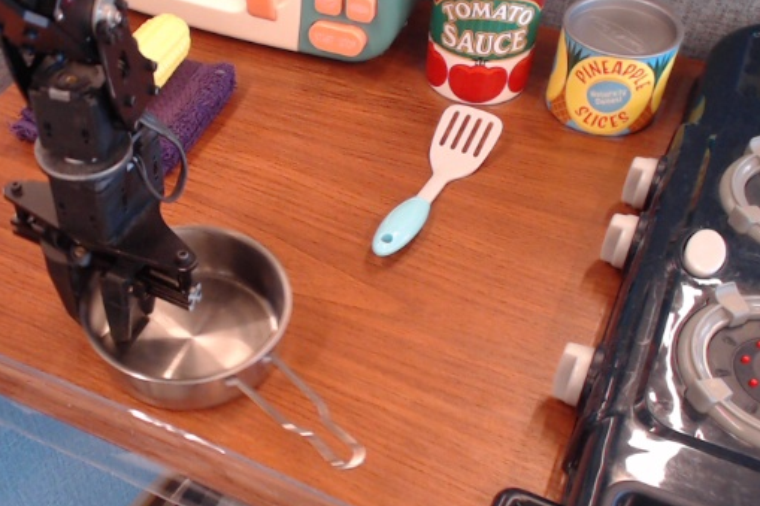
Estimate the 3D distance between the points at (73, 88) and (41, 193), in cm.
9.1
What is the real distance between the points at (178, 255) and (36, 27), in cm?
13.1
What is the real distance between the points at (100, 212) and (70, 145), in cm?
3.3
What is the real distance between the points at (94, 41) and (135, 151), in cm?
7.8
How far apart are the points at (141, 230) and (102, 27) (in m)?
0.11
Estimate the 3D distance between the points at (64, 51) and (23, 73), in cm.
5.2
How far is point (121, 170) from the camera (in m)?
0.38
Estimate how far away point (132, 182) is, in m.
0.40
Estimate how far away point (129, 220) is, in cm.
40.3
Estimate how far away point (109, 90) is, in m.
0.34
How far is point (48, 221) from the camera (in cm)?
40.9
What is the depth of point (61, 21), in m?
0.29
